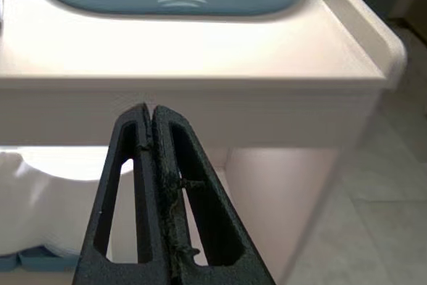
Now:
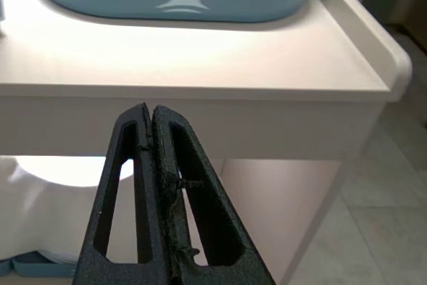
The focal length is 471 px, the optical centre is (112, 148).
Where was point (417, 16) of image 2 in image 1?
[418, 10]
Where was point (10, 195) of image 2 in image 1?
[16, 190]
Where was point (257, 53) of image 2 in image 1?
[255, 44]
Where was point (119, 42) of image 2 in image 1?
[120, 35]
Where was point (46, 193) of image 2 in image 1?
[51, 187]
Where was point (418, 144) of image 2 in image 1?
[421, 137]
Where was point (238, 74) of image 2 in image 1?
[237, 64]
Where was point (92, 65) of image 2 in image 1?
[93, 58]
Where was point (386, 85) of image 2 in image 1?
[381, 73]
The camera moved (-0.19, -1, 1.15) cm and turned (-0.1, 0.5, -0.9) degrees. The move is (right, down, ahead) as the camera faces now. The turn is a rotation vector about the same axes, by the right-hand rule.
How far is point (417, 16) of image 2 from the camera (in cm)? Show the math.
Same point in image 1: (418, 10)
Lens distortion: small
Without the rotation = (418, 10) rotated by (0.1, -0.5, 0.9) degrees = (414, 15)
Parallax in x = 414 - 417 = -3 px, too small to triangulate
Estimated depth: about 224.2 cm
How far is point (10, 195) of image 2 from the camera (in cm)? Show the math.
Same point in image 1: (16, 190)
Lens distortion: small
Without the rotation = (16, 190) rotated by (0.1, -0.5, 0.9) degrees = (11, 188)
Parallax in y = 188 - 195 = -7 px, too small to triangulate
Estimated depth: about 70.5 cm
